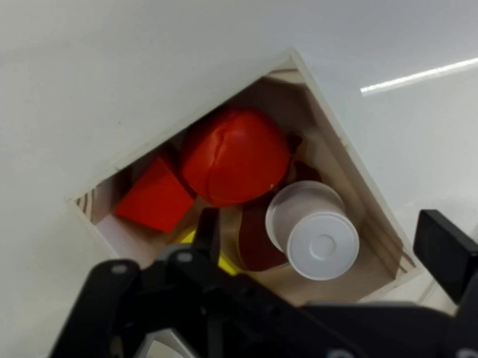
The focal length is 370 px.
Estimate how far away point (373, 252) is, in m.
0.208
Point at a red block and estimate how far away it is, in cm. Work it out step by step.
Pixel: (155, 196)
Opposite edges: (139, 224), (178, 174)
Apparent size = √((178 - 139)² + (224 - 174)²) = 63 px
Actual size ≈ 3.5 cm
Distance = focal length · actual size / apparent size = 370 · 3.5 / 63 = 20.6 cm
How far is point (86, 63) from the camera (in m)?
0.220
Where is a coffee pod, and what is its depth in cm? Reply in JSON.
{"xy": [321, 245], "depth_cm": 18.2}
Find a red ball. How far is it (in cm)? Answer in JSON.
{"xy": [237, 158], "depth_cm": 18.2}
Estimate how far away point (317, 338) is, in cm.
7.4
